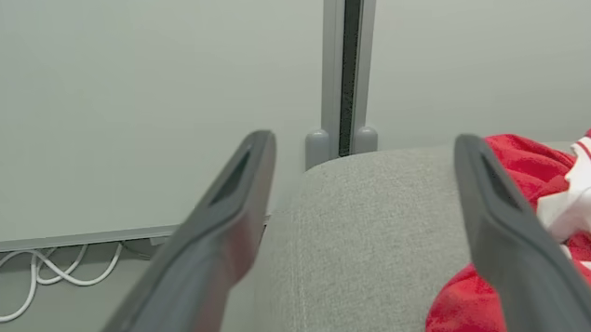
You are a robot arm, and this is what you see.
Which is the more faraway one, the spot at pixel (321,80) or the spot at pixel (308,193)? Reply in plain English.
Answer: It would be the spot at pixel (321,80).
For the log: distance between the spot at pixel (308,193) and the spot at pixel (104,105)? Reply in plain English.
Answer: I'd say 38.9 cm.
Let me know the depth of the spot at pixel (166,34). Reply in plain English.
Answer: It's 63.5 cm away.
How far into the scene is the spot at pixel (221,226), counting from the camera? Reply in plain English.
Answer: Close to 8.2 cm.
